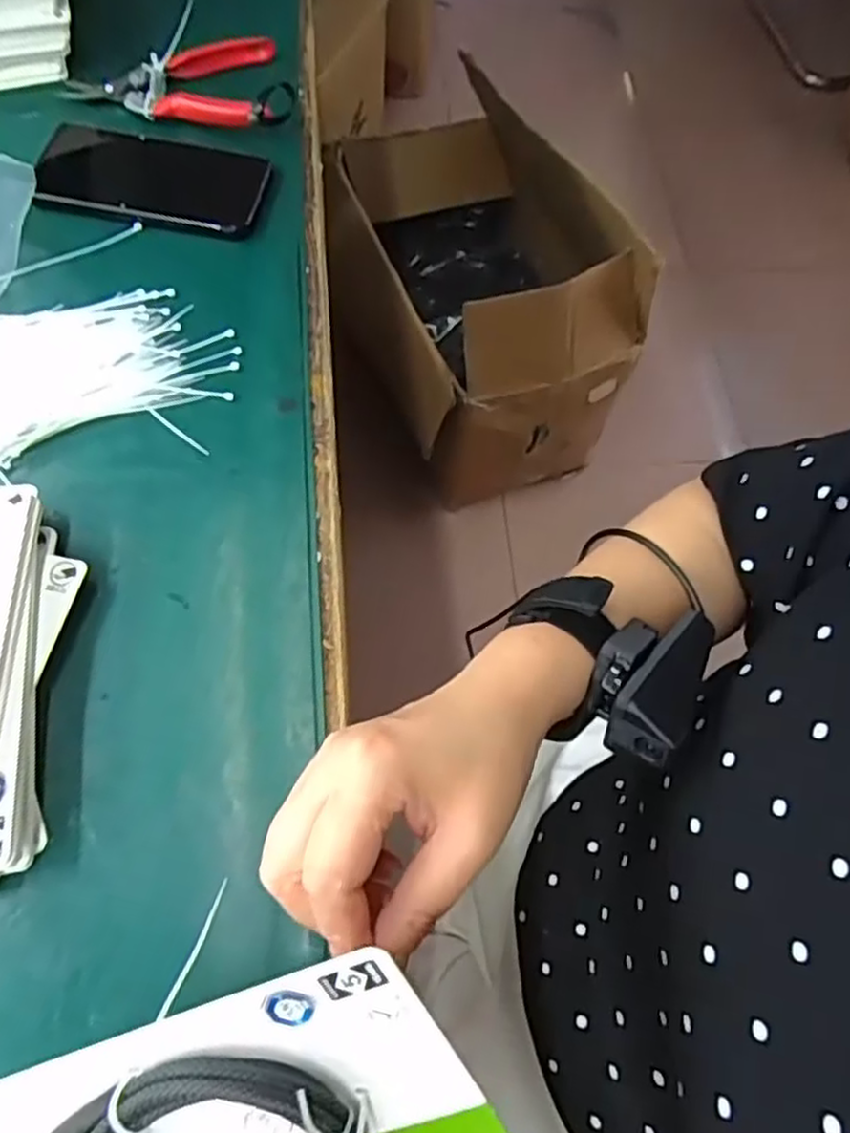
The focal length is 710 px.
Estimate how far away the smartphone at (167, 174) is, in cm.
49.9
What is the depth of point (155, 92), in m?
0.531
